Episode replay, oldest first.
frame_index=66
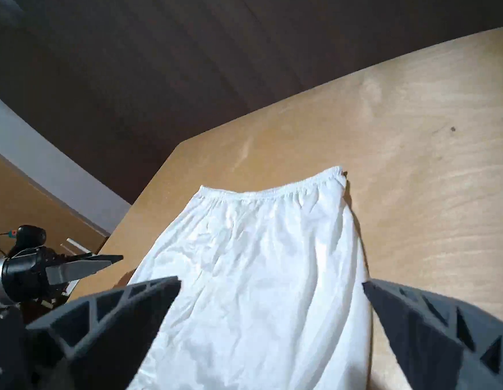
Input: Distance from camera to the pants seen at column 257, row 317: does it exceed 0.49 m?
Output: No.
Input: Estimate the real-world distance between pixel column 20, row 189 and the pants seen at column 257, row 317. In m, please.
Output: 1.91
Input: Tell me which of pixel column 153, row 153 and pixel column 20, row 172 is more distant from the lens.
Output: pixel column 153, row 153
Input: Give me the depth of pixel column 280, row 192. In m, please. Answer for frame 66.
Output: 0.34
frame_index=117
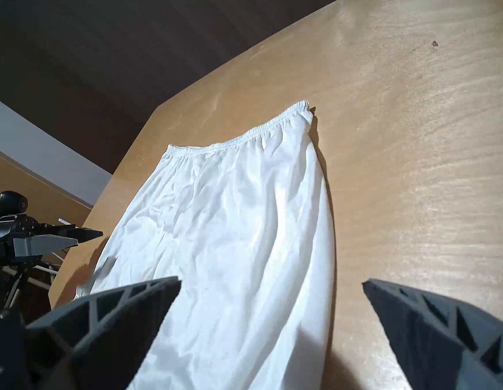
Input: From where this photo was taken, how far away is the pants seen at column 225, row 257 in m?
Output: 0.23
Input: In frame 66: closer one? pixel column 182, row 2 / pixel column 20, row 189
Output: pixel column 182, row 2
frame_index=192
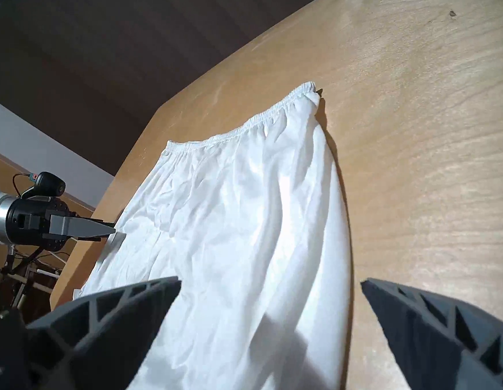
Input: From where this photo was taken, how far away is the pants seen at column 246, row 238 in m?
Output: 0.19
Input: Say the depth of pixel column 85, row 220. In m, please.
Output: 0.37
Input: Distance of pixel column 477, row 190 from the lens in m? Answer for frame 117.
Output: 0.12
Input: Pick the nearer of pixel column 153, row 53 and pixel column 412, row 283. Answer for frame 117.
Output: pixel column 412, row 283
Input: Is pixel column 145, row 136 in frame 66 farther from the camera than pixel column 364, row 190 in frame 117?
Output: Yes.
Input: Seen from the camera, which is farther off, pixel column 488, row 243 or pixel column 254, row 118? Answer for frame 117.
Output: pixel column 254, row 118
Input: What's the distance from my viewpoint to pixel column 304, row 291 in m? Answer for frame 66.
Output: 0.23
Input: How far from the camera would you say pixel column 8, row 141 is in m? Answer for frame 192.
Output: 1.26
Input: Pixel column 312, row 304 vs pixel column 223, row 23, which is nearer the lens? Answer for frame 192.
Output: pixel column 312, row 304
